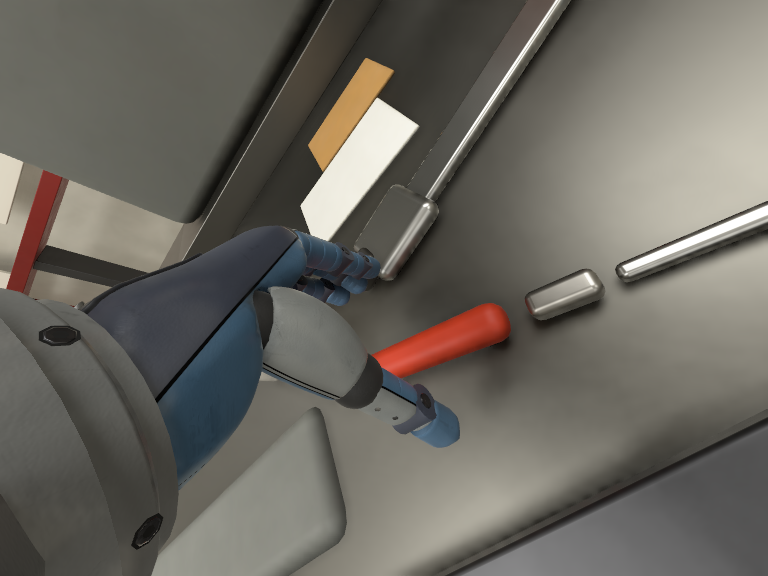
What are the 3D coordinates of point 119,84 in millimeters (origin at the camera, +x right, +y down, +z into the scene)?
(-333, -256, 366)

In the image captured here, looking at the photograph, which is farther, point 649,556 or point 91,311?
point 649,556

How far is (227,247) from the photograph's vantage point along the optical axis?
0.088 metres

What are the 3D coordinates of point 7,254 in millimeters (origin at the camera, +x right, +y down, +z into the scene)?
(-3118, -277, 2406)

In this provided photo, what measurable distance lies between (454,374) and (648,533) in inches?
3.49

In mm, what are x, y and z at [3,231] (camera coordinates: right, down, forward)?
(-3007, -446, 2296)

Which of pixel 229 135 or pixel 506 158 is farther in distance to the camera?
pixel 229 135

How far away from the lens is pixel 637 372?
110 mm

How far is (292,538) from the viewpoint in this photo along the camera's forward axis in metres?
0.190

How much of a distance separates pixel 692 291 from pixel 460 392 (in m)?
0.102

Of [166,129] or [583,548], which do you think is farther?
[166,129]

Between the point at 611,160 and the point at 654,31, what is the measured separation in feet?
0.231

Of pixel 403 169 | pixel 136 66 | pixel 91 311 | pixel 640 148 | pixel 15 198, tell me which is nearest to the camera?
pixel 91 311

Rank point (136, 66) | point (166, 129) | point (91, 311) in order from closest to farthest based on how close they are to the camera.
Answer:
1. point (91, 311)
2. point (136, 66)
3. point (166, 129)

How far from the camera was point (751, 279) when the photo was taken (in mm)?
98

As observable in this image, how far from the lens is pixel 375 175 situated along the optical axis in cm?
26.6

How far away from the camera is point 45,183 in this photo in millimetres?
1725

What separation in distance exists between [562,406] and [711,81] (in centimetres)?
15.0

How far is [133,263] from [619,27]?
3.703 m

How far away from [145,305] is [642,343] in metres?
0.157

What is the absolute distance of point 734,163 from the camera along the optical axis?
10.9 centimetres

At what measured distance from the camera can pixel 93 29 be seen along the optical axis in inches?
12.99

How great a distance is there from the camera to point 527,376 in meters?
0.135
